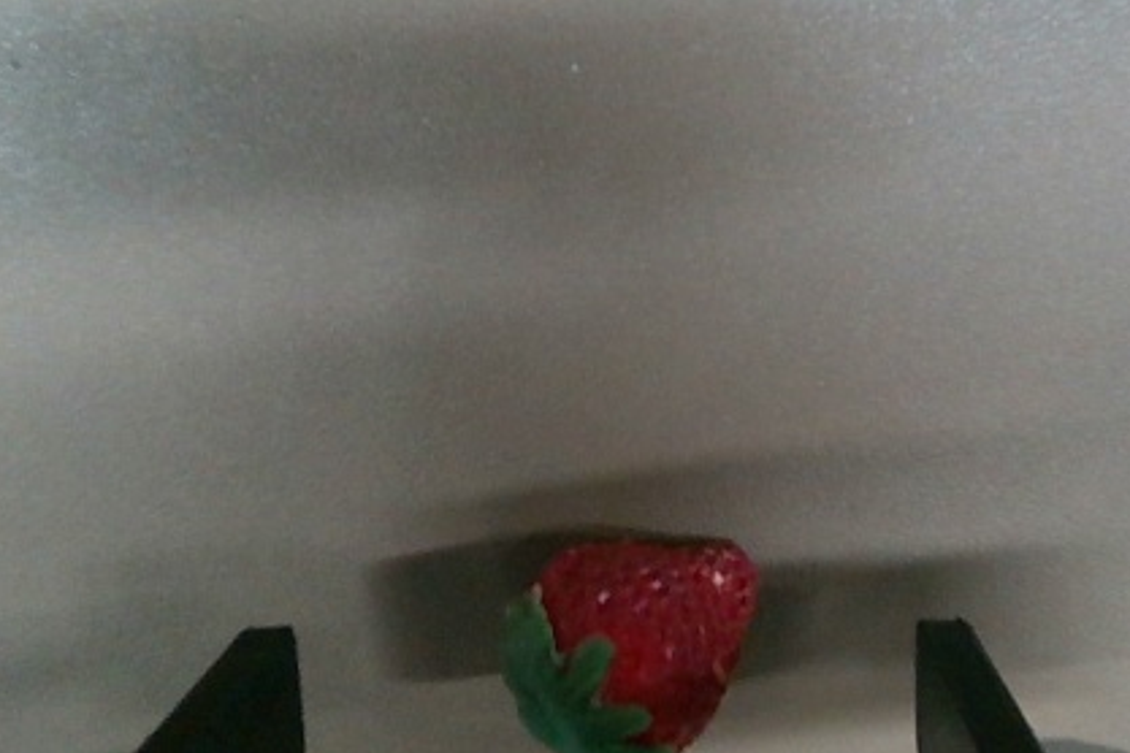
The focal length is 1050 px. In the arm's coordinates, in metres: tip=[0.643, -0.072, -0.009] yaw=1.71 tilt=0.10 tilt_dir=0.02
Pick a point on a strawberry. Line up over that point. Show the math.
Strawberry: at (627, 635)
Spot straight below the gripper: (609, 643)
Gap right in the image ≈ 0.004 m
Gap up in the image ≈ 0.014 m
Image right, in the arm's axes = (cos(yaw), sin(yaw)) = (cos(1.71), sin(1.71)) = (-0.139, 0.990)
Image up, in the arm's axes = (-sin(yaw), cos(yaw)) = (-0.990, -0.139)
Move = gap right * image right + gap up * image up = 0.004 * (-0.139, 0.990) + 0.014 * (-0.990, -0.139) = (-0.014, 0.002) m
Goal = tip + move = (0.643, -0.072) + (-0.014, 0.002) = (0.629, -0.070) m
Distance to move = sqrt((-0.014)^2 + 0.002^2) = 0.014 m
Already lined up (within 0.02 m)? 0.014 < 0.02, so yes
